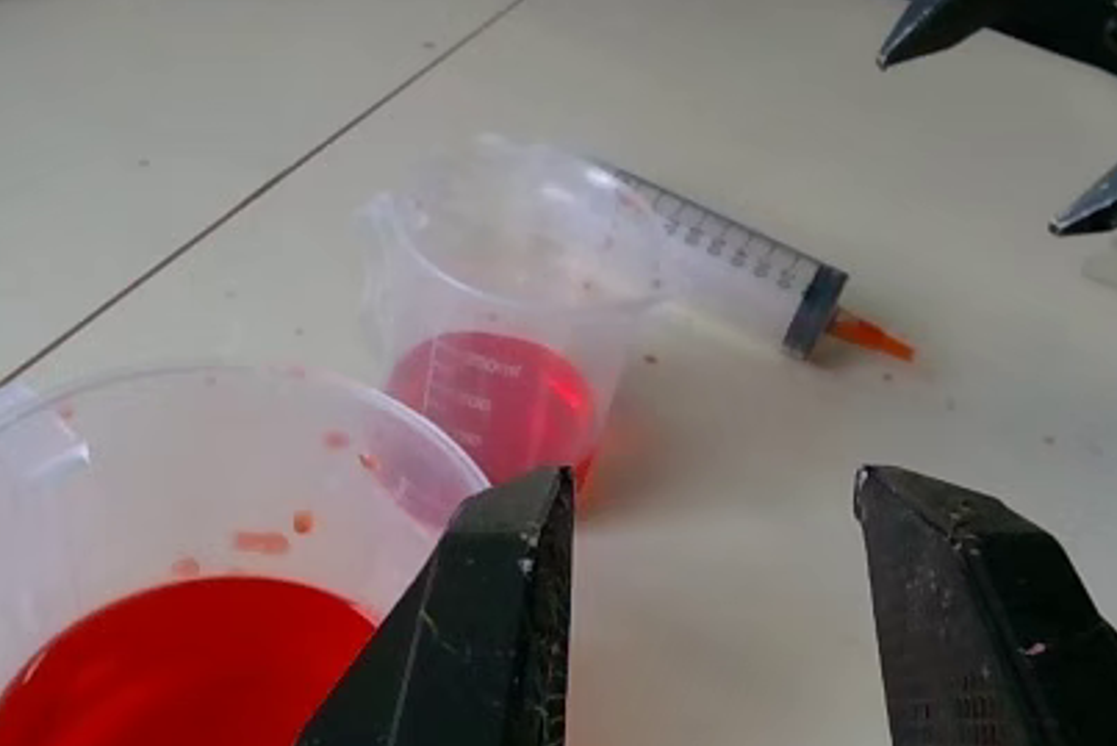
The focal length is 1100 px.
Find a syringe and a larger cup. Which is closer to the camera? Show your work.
Syringe: at (755, 284), depth ≈ 40.2 cm
Larger cup: at (112, 486), depth ≈ 20.8 cm
Depths: 20.8 < 40.2
Answer: larger cup
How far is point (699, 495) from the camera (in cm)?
35.2
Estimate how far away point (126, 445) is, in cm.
20.6
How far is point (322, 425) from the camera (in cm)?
21.0
